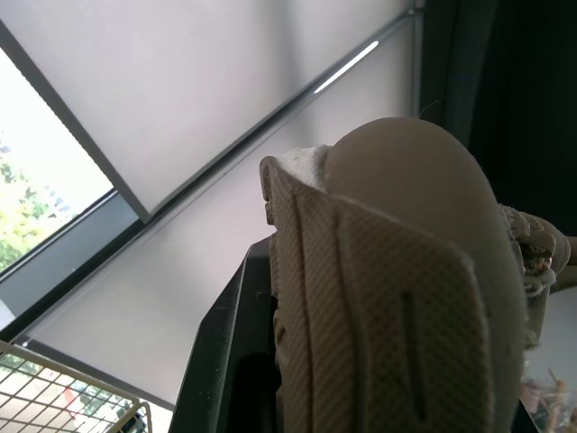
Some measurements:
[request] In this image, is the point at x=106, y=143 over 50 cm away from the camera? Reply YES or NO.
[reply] YES
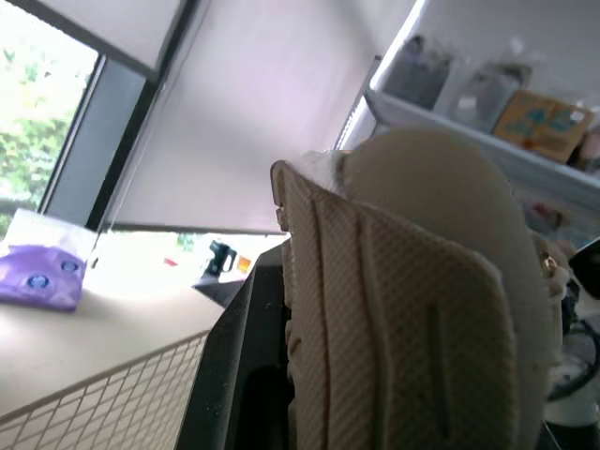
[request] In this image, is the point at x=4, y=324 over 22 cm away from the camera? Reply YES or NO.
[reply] YES
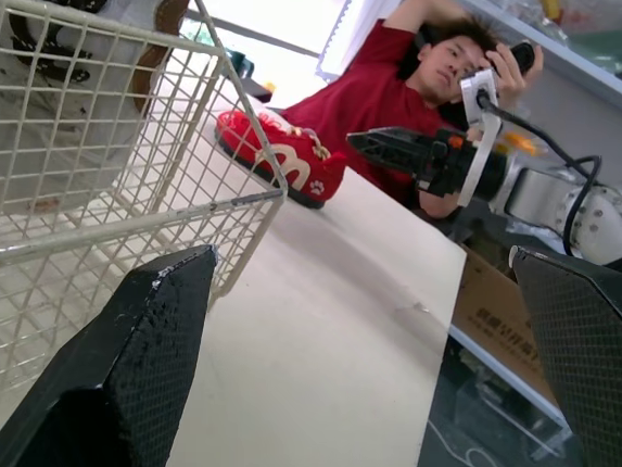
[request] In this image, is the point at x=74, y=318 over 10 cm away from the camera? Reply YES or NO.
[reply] YES
